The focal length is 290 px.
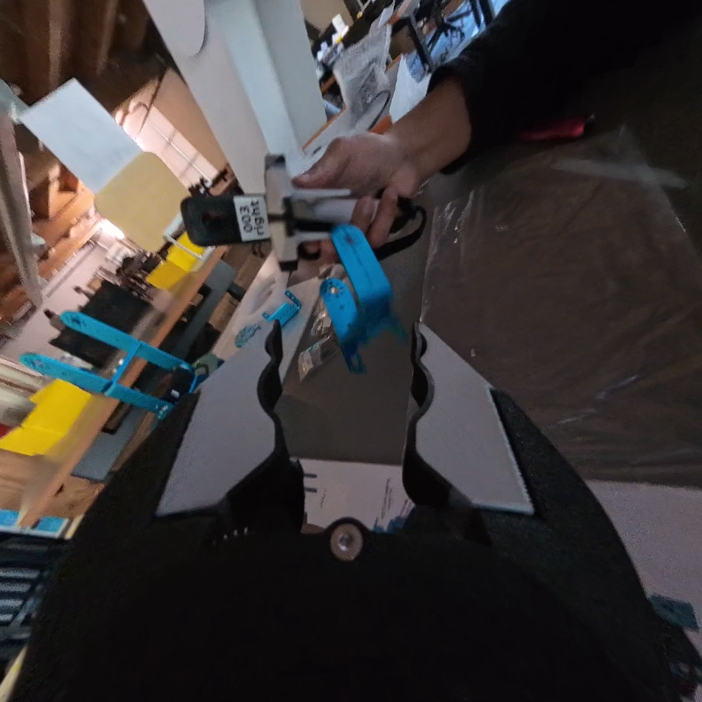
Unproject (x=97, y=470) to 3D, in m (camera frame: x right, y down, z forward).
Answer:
(-0.848, 0.401, 0.986)

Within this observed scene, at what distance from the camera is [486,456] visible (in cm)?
7.1

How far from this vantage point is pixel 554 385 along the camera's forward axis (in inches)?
7.09

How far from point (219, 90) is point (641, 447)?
56.6cm

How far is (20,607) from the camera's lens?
17.5 centimetres

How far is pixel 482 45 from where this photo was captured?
279 mm

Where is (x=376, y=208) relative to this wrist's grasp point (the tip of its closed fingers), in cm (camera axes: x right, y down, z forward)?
(2.2, -10.8, 10.2)

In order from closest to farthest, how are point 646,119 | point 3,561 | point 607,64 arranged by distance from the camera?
point 3,561
point 646,119
point 607,64

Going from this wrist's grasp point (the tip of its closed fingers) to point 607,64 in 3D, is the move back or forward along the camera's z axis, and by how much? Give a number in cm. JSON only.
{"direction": "forward", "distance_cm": 14.2}

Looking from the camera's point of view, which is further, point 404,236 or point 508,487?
point 404,236

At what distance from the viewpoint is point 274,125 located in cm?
60.4

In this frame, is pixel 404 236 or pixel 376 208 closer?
pixel 376 208

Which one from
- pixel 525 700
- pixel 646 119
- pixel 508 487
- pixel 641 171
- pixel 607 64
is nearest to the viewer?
pixel 525 700

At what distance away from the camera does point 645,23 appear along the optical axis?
26.8 centimetres

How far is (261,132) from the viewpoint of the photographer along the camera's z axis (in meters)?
0.428

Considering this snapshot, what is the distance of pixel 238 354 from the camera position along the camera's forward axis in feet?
0.353

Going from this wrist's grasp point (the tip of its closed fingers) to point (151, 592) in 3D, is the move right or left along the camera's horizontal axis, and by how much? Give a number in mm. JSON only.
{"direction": "left", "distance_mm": 31}

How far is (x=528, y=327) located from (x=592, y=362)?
4.6 centimetres

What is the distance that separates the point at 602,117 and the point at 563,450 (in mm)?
317

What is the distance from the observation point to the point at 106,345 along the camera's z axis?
1.643m

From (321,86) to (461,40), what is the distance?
172.6 centimetres

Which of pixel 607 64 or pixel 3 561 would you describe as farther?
pixel 607 64

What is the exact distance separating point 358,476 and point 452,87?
363 mm

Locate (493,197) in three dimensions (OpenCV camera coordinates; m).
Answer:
(0.150, -0.162, 0.310)

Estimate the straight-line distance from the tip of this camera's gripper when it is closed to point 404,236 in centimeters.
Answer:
25.9

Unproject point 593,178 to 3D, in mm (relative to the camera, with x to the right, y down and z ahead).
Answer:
(200, -143, 243)

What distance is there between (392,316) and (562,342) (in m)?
0.154
